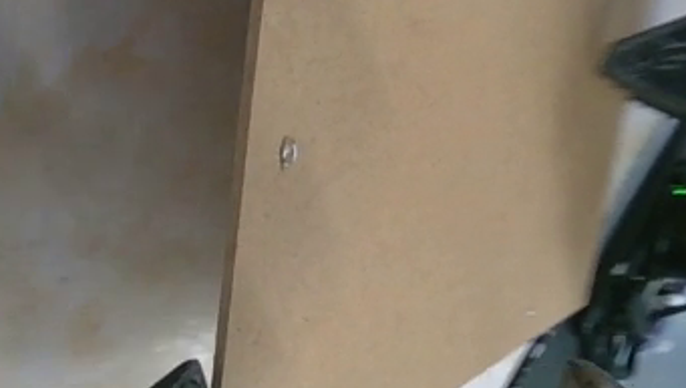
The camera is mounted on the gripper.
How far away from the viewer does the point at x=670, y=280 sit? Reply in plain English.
Looks like 0.469 m.
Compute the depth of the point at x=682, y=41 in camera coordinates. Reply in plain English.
Maybe 0.302 m.
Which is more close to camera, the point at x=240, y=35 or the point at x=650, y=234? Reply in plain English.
The point at x=240, y=35.
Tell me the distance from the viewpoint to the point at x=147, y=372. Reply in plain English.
Looks like 0.211 m.
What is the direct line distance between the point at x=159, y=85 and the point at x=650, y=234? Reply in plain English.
I'd say 0.338 m.
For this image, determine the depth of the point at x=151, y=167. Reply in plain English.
It's 0.198 m away.
